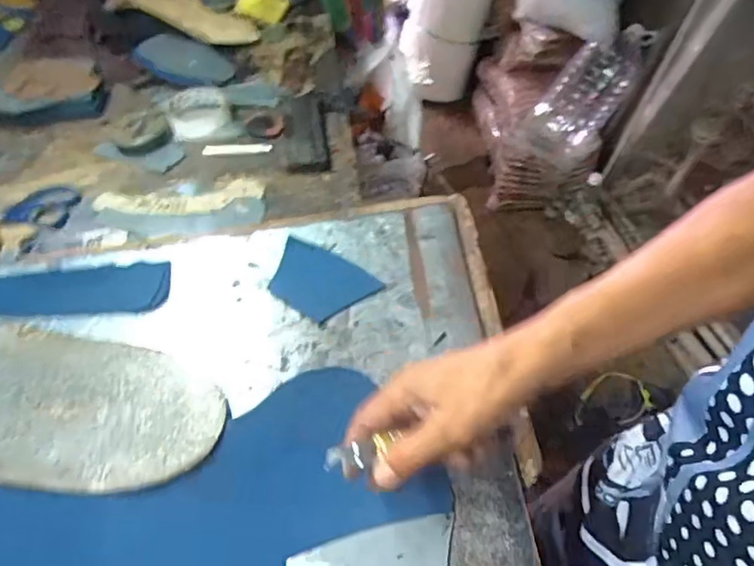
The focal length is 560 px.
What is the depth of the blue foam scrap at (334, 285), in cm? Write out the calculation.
Edges: (288, 238), (383, 289)
True size ≈ 10.9 cm
Size in the image = √((383 - 288)² + (289 - 238)²) = 108 px
Depth = focal length × true size / size in the image = 560 × 10.9 / 108 = 56.5 cm
